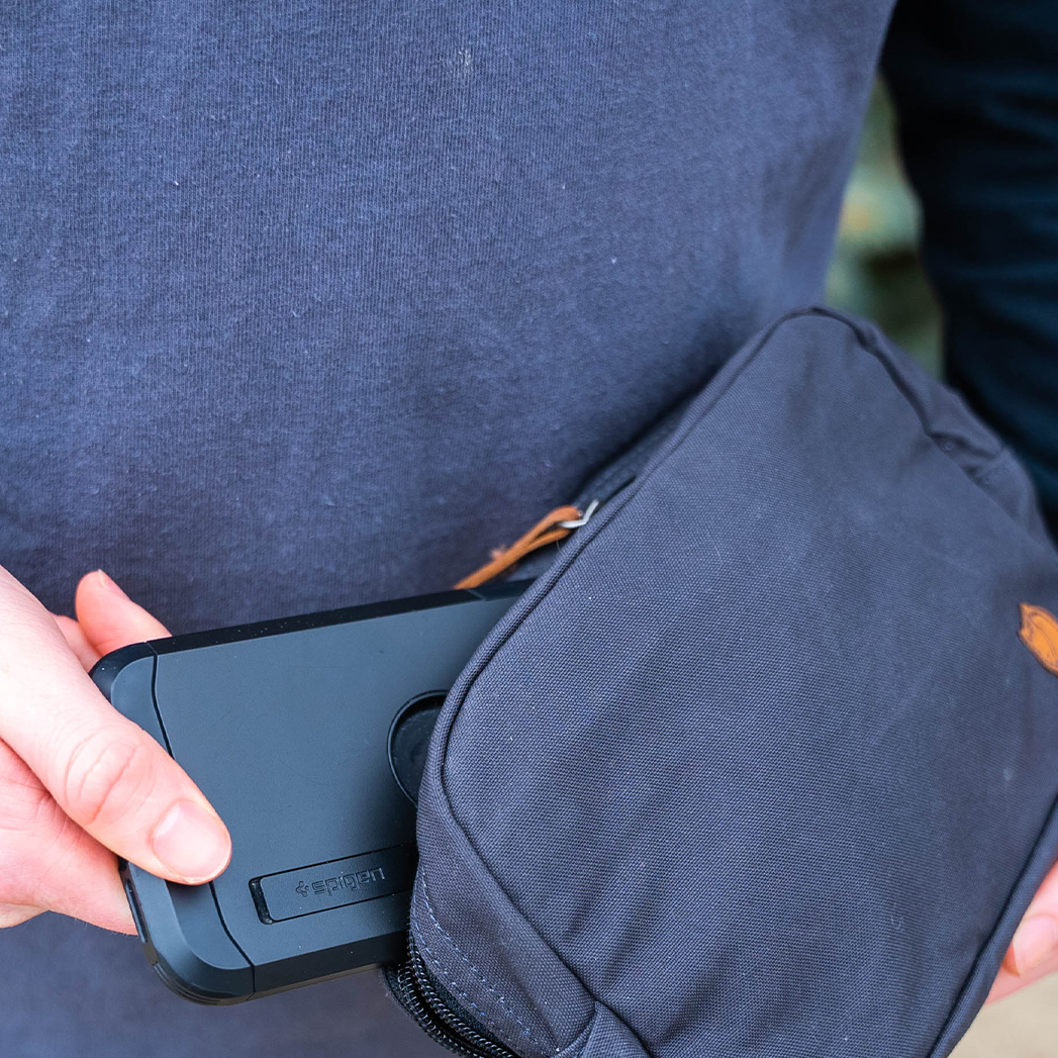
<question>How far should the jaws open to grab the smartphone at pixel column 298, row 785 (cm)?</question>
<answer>Probably around 8cm.</answer>
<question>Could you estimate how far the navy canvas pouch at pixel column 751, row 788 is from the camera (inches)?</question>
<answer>That's 15in.</answer>
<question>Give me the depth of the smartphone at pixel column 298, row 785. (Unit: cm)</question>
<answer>Estimated at 39cm.</answer>
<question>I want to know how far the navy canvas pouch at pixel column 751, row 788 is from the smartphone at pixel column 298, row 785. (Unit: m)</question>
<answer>About 0.09m apart.</answer>
